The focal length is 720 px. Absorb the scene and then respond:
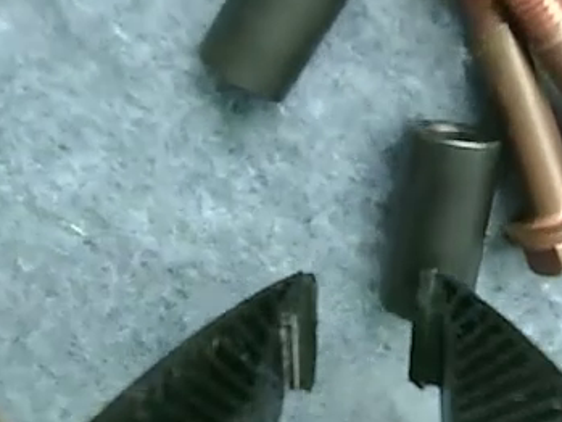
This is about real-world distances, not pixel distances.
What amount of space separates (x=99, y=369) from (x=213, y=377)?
6.6 centimetres

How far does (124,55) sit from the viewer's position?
0.458ft

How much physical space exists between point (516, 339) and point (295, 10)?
6.2 centimetres

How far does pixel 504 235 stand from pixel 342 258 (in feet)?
0.105

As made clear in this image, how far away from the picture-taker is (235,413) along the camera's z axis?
0.096m

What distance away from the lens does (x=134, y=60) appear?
0.458 feet

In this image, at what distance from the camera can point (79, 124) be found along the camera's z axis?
0.145m

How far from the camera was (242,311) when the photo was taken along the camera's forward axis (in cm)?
11.5

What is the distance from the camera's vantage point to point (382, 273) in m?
0.142

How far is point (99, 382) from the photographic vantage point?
16.1cm

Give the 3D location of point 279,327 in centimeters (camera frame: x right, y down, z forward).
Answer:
(0.0, 1.8, 11.4)

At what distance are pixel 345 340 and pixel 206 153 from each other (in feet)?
0.153

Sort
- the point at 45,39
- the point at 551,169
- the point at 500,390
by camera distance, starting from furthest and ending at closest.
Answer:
the point at 45,39 > the point at 551,169 > the point at 500,390

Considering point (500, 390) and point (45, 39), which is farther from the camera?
point (45, 39)

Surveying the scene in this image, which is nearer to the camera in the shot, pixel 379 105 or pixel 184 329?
pixel 379 105

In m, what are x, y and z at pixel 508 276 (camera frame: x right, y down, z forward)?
(0.044, 0.013, 0.139)

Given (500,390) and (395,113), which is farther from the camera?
(395,113)

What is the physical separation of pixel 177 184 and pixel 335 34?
0.140ft

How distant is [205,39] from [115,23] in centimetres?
2.3

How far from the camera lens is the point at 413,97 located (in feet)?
0.432

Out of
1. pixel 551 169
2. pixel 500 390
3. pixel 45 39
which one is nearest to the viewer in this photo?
pixel 500 390

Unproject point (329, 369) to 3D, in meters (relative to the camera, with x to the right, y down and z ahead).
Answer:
(0.010, 0.032, 0.151)

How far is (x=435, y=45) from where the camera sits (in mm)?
128
